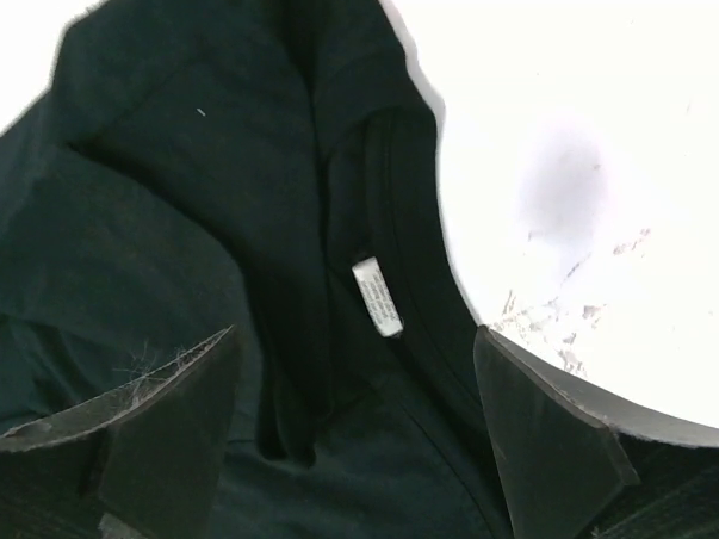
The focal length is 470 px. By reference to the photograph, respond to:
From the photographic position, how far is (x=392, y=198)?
0.619 feet

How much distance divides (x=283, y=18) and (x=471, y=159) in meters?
0.10

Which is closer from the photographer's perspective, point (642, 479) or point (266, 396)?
point (642, 479)

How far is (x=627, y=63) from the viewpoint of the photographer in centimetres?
15.6

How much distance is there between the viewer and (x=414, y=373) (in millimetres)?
193

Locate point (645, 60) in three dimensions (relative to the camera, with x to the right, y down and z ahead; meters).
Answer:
(0.095, -0.070, 0.154)

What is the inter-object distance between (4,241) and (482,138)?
249 mm

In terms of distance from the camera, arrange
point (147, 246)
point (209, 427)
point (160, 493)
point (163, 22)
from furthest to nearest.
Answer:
1. point (147, 246)
2. point (163, 22)
3. point (209, 427)
4. point (160, 493)

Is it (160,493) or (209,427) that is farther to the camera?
(209,427)

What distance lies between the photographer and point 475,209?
7.10 inches

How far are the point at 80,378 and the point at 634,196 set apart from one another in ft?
0.96

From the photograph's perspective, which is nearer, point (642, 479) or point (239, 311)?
point (642, 479)

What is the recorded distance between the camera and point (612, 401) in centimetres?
8.8

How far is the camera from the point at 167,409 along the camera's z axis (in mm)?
93

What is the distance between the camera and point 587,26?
0.16m

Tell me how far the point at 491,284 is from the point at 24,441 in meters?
0.15

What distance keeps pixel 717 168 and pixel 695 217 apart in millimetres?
16

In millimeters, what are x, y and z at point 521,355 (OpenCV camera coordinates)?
(41, 22, 116)

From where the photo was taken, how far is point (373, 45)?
7.14 inches

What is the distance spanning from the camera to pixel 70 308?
0.815ft

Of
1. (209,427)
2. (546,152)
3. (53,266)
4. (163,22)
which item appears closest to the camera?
(209,427)

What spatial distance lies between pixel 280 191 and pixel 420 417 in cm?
11.5

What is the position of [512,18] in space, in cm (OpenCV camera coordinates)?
(5.5, -9.1, 16.8)
